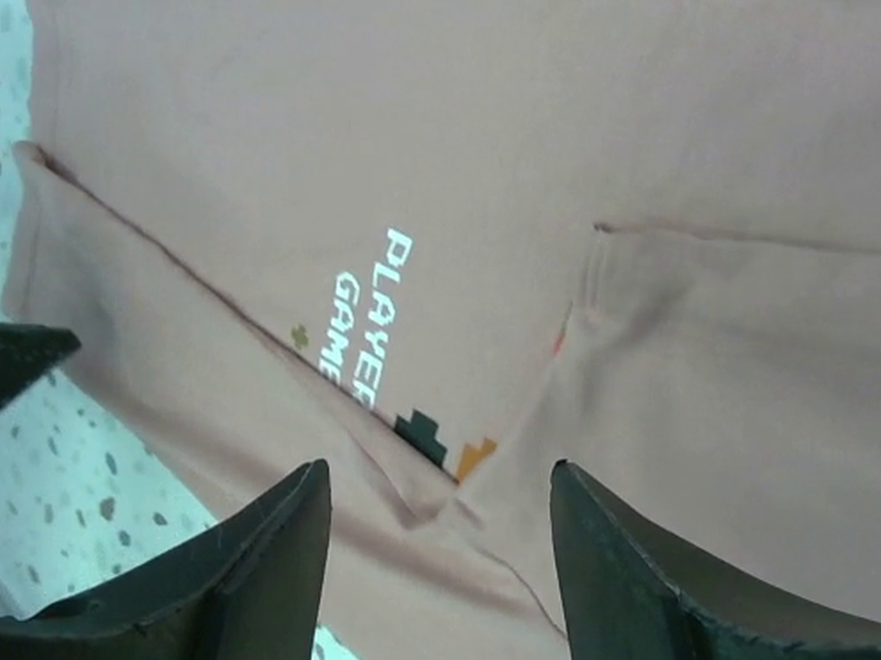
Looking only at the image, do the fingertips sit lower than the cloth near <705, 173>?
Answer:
Yes.
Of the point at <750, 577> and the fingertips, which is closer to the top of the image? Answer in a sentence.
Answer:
The fingertips are closer to the top edge than the point at <750, 577>.
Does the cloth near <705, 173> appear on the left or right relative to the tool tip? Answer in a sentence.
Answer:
For alignment with the cloth near <705, 173>, the direction of travel is right.
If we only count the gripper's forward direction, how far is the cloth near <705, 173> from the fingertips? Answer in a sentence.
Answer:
Only counting the approach direction, the cloth near <705, 173> is forward of the fingertip plane by 0.095 metres.
